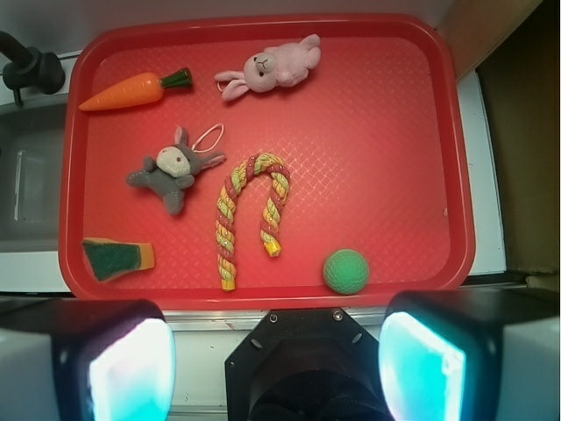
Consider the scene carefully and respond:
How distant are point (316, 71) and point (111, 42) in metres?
0.230

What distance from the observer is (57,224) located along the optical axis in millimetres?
305

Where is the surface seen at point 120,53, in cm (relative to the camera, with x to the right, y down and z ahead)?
(-16.6, -18.2, 31.3)

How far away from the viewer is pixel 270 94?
0.989 ft

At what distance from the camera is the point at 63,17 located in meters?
0.281

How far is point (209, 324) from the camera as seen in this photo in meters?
0.280

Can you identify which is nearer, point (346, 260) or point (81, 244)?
point (346, 260)

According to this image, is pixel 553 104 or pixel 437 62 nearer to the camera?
pixel 553 104

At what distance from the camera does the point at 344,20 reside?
0.296 m

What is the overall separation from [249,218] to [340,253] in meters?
0.094

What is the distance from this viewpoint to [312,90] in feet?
0.985

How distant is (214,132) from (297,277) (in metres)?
0.170

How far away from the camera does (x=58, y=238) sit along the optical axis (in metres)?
0.303

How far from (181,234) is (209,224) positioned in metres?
0.029

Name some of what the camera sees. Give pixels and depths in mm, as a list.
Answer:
- sponge (117, 259): 263 mm

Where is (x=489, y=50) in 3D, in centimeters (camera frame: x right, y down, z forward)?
(20.1, -14.8, 23.6)

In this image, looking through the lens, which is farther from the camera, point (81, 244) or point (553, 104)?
point (81, 244)

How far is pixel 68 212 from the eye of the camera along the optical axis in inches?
11.25
